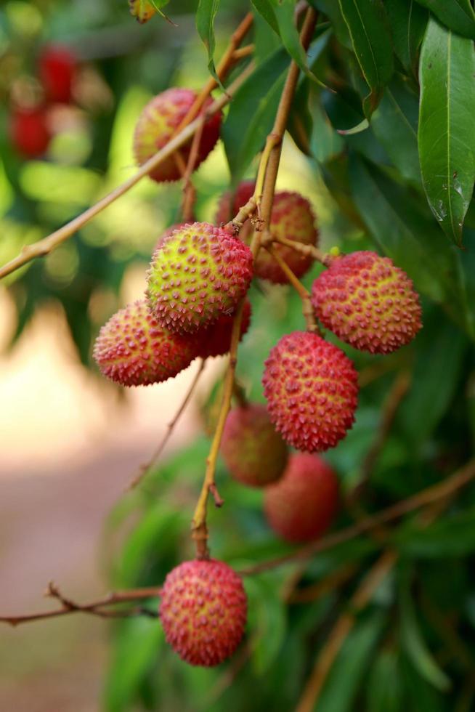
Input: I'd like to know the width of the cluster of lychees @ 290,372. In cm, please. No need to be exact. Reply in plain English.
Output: In reality, the cluster of lychees @ 290,372 is 9 centimetres wide.
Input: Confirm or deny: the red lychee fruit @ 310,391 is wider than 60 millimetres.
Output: Nope
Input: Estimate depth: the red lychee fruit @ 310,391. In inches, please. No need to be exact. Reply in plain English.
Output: The red lychee fruit @ 310,391 is at a depth of 15 inches.
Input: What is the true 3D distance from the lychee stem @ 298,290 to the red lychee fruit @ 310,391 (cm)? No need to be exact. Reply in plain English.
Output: The Euclidean distance from the lychee stem @ 298,290 to the red lychee fruit @ 310,391 measures 3 centimetres.
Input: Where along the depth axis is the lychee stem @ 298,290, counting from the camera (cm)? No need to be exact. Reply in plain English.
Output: The lychee stem @ 298,290 sits 39 centimetres from the camera.
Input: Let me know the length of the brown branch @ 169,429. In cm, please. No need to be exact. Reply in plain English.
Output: The actual length of the brown branch @ 169,429 is close to 4 centimetres.
